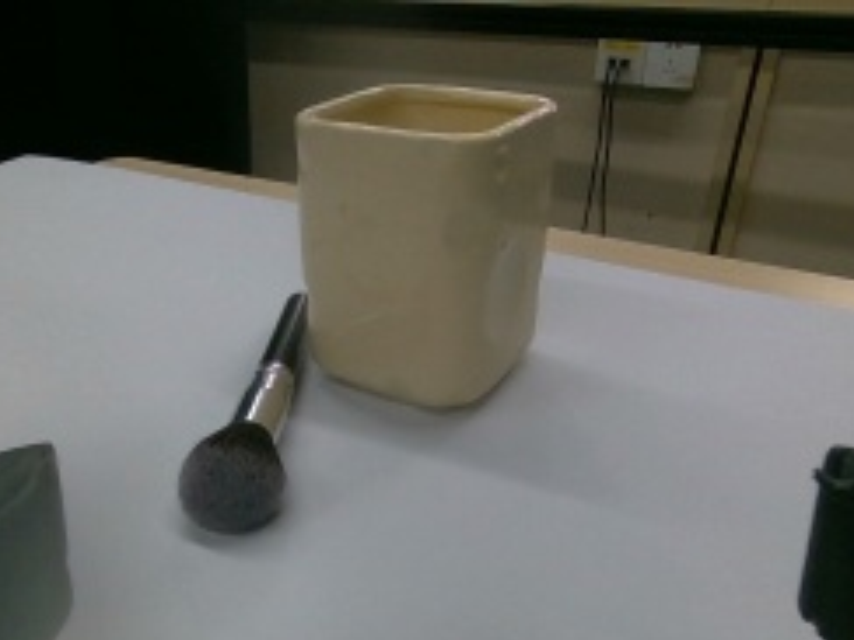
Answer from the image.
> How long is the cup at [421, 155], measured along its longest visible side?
Approximately 134 mm.
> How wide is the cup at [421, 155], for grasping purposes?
Approximately 93 mm.
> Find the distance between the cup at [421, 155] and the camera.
Approximately 249 mm.
